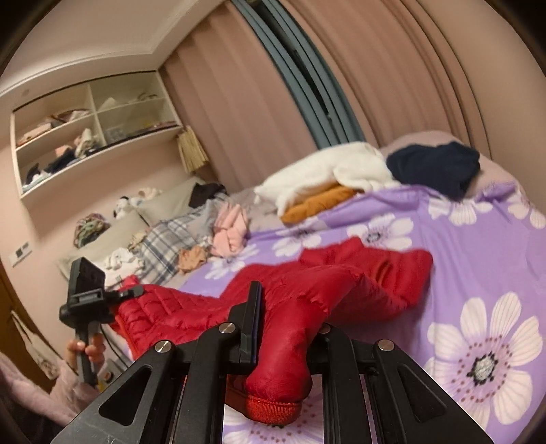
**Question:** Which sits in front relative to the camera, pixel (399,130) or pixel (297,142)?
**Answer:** pixel (399,130)

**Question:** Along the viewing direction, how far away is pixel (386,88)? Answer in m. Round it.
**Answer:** 0.84 m

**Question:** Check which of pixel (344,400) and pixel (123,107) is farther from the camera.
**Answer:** pixel (123,107)

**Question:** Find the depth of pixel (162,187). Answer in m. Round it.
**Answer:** 1.40 m

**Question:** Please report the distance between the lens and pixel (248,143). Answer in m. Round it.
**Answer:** 1.36 m

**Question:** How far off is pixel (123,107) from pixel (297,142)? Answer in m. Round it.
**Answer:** 1.28 m

